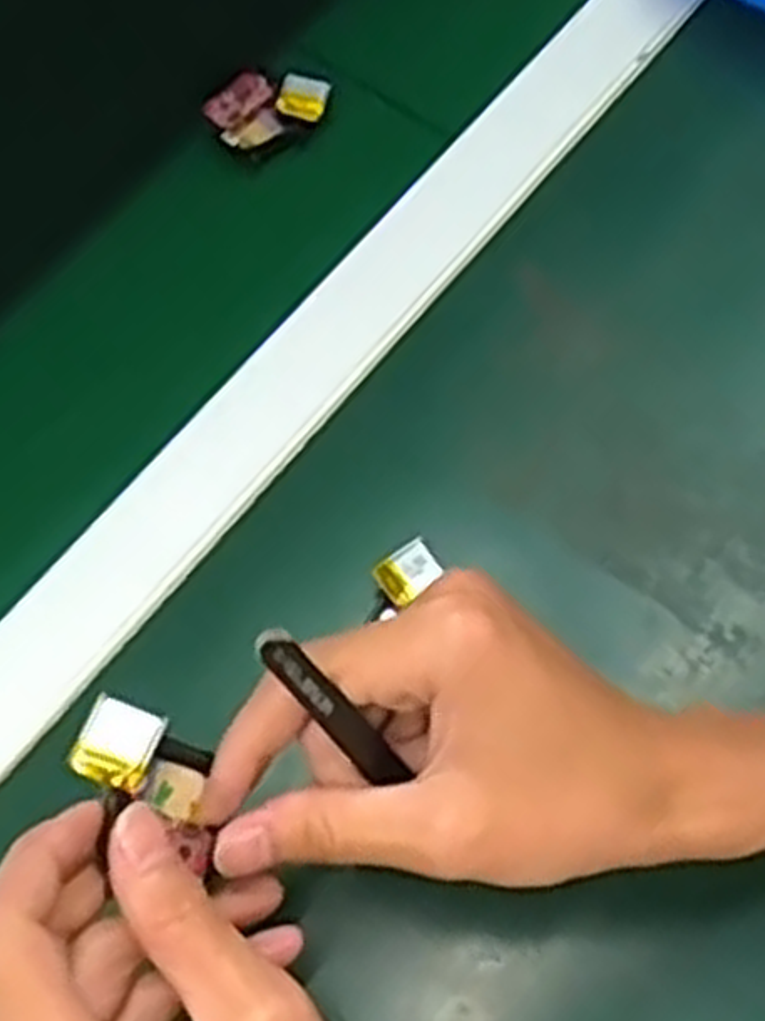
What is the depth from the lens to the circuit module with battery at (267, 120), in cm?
54.4
